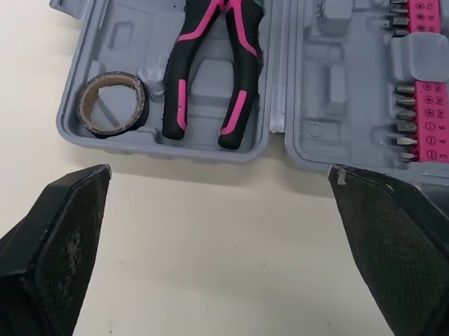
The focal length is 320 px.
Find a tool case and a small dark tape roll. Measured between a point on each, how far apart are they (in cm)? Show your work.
Tool case: at (335, 65), depth ≈ 18.5 cm
Small dark tape roll: at (114, 78), depth ≈ 19.3 cm
Difference in the image plane ≈ 13.3 cm
Depth difference = 19.3 - 18.5 = 0.8 cm
Distance = √(difference in the image plane² + depth difference²) = √(13.3² + 0.8²) = 13.3 cm
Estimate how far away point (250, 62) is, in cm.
17.9
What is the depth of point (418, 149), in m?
0.163
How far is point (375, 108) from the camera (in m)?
0.178
